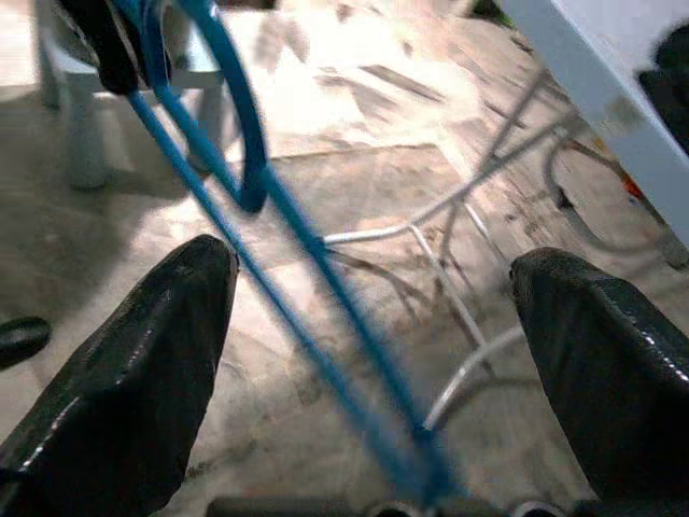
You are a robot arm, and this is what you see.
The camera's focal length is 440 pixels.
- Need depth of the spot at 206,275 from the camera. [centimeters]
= 8.2
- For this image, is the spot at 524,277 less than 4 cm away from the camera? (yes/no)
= No
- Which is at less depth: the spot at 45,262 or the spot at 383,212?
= spot at 45,262
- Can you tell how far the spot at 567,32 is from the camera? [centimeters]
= 39.5
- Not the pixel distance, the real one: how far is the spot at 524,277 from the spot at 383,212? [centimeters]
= 108.0
